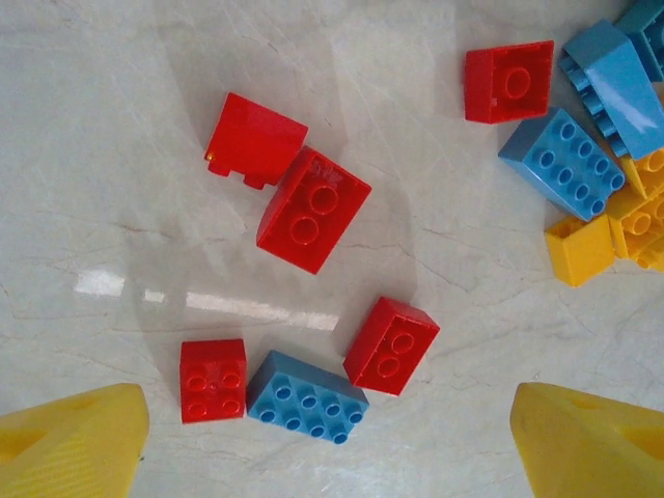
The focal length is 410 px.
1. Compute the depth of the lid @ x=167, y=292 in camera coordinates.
I don't see the lid anywhere in the frame.
2. Is there a blue brick in this image?
yes
3. Can you tell if the red square @ x=213, y=380 is more than 10 cm away from the camera?
yes
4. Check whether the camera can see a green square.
no
5. distance camera point x=204, y=335
Point x=204, y=335 is at a depth of 21.1 cm.
6. Tell me the distance from the viewpoint to point x=404, y=188.
The distance from the camera to point x=404, y=188 is 21.0 cm.
7. At which pixel can you see a red brick, and how far away, in centimeters?
x=391, y=344, 21.7 cm
